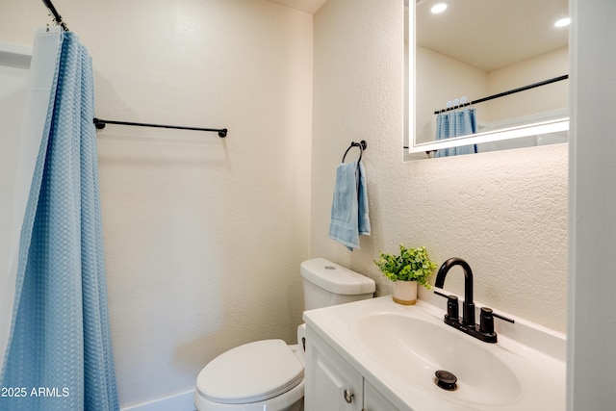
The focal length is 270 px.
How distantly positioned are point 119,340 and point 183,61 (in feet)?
5.08

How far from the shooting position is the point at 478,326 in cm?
81

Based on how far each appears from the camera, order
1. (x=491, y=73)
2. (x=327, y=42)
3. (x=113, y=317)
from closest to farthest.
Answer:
(x=491, y=73) → (x=113, y=317) → (x=327, y=42)

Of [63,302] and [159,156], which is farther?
[159,156]

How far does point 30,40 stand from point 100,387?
1.56 m

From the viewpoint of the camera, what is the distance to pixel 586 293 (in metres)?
0.28

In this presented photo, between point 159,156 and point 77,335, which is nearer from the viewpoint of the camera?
point 77,335

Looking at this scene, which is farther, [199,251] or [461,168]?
[199,251]

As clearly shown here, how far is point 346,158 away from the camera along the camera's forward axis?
1.51m

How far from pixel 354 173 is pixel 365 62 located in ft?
1.89

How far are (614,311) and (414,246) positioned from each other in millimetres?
847

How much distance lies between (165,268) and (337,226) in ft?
3.23

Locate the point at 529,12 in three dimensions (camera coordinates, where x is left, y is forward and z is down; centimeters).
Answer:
(-63, 78, -55)

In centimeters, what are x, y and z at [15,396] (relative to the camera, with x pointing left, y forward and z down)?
(98, 92, 64)

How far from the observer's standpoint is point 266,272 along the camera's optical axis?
5.74 feet

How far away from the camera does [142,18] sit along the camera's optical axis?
4.77ft

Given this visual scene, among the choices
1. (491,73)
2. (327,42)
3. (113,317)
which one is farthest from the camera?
(327,42)

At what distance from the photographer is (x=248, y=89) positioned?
169cm

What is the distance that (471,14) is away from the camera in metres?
0.93

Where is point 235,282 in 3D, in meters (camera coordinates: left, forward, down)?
(0.45, 1.67, 0.47)

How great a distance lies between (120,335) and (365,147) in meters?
1.59

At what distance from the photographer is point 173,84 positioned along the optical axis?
1522 millimetres

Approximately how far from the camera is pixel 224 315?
1.65m
